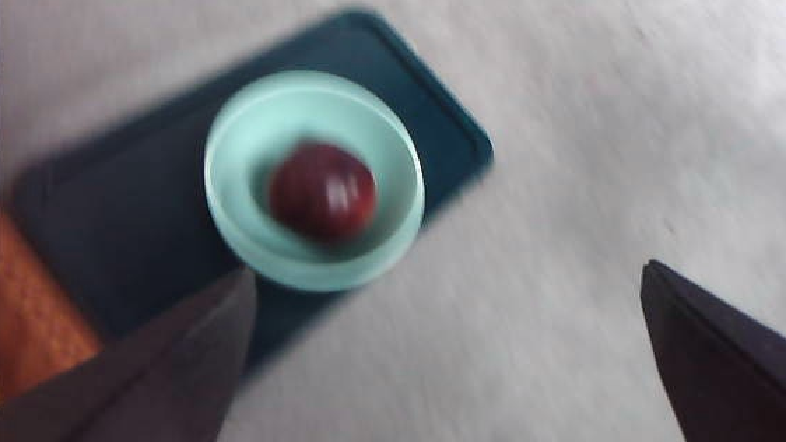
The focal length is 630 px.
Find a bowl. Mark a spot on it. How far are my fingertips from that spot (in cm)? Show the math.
Where the fingertips would meet: at (456, 282), depth: about 12.3 cm
Bowl: at (242, 182), depth: about 37.6 cm
Ahead = object depth - fingertip depth = 37.6 - 12.3 = 25.3 cm
Right of the fingertips: about -12.4 cm
Down from the fingertips: about 0.2 cm
Distance = sqrt(ahead^2 + right^2 + down^2) = sqrt(25.3^2 + (-12.4)^2 + 0.2^2) = 28.2 cm
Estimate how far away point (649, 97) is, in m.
0.58
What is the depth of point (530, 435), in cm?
39.0
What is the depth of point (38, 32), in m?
0.39
